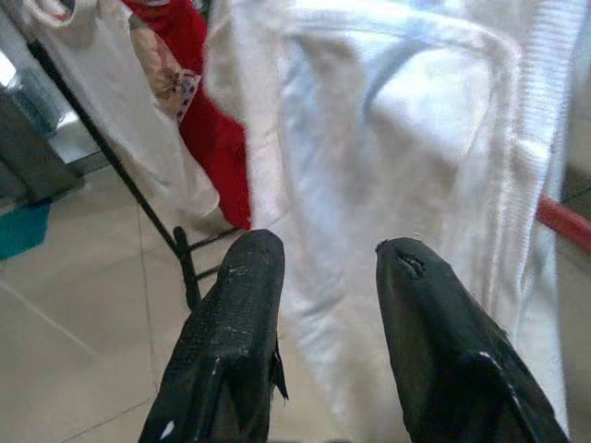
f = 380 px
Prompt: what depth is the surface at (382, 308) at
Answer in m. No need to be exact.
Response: 0.09

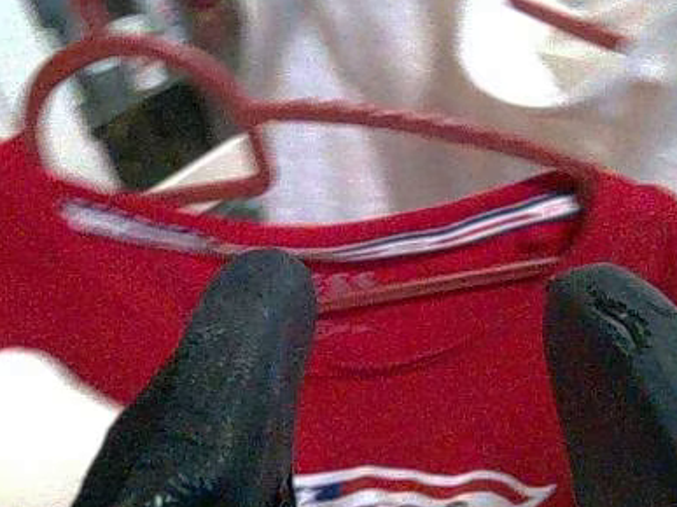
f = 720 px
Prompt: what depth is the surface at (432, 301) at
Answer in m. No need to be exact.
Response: 0.26

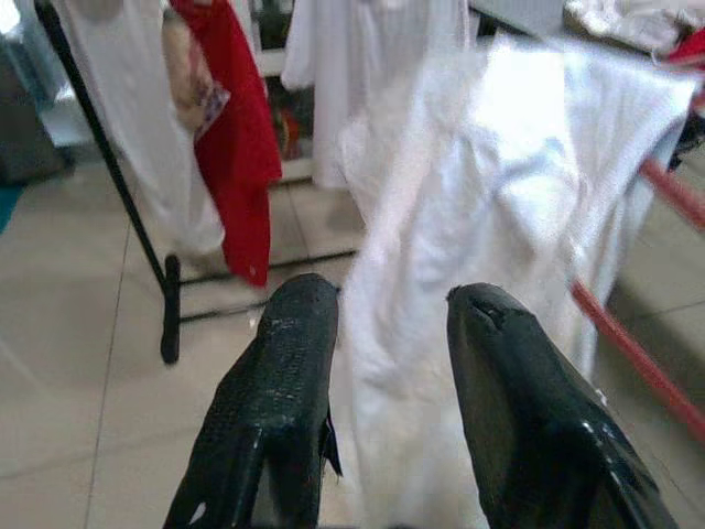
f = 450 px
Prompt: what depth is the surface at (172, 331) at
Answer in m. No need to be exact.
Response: 1.06

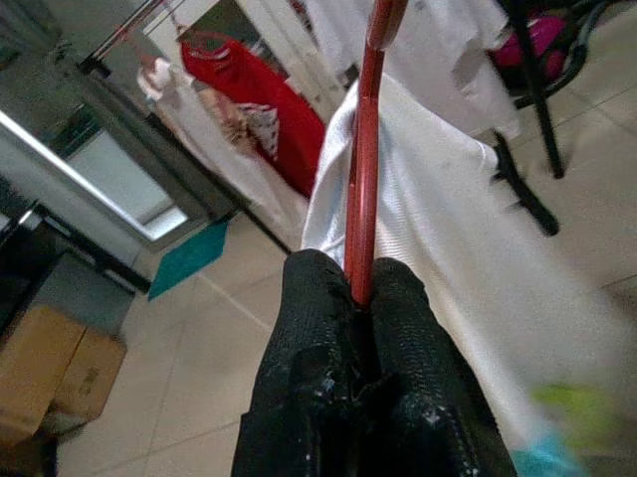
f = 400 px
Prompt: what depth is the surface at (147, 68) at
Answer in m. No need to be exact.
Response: 0.85

